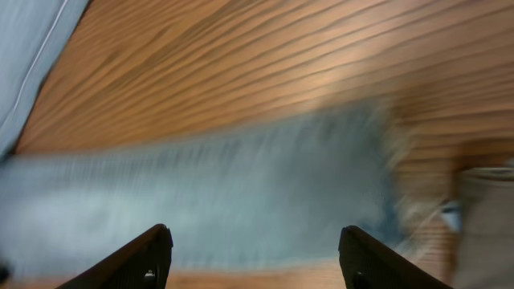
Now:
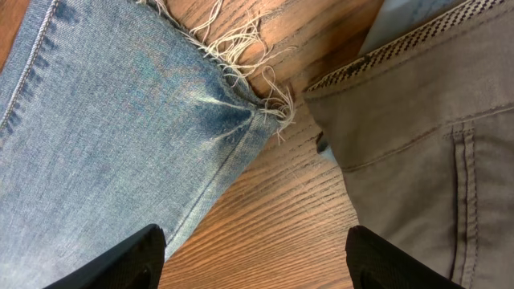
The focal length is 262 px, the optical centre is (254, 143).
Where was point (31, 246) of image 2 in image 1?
[155, 182]
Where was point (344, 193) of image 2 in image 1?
[440, 247]
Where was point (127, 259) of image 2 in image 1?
on the gripper
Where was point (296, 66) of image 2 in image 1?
[457, 153]
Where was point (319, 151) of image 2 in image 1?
[441, 211]
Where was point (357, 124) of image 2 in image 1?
[494, 208]
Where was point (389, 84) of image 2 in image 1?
out of view
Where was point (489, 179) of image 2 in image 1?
out of view
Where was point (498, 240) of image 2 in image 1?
out of view
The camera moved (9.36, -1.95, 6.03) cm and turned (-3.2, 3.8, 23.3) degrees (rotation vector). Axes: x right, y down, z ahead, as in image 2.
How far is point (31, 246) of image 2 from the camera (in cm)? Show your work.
Match in image 1: (155, 182)
Lens distortion: small
Without the rotation = (155, 182) rotated by (3.2, -3.8, -23.3) degrees = (157, 208)
Parallax in x = 157 - 31 = 126 px
Pixels from centre = 157 - 254 = -97 px
Depth = (focal length * move right - pixels from centre * move ahead) / parallax = (262 * 9.36 - (-97) * 6.03) / 126 = (2452.32 - (-584.91)) / 126 = 3037.23 / 126 = 24.1 cm
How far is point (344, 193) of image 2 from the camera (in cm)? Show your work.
Match in image 1: (440, 247)
Lens distortion: small
Without the rotation = (440, 247) rotated by (3.2, -3.8, -23.3) degrees = (435, 153)
Parallax in x = 435 - 344 = 91 px
Pixels from centre = 435 - 254 = 181 px
Depth = (focal length * move right - pixels from centre * move ahead) / parallax = (262 * 9.36 - 181 * 6.03) / 91 = (2452.32 - 1091.43) / 91 = 1360.89 / 91 = 15.0 cm
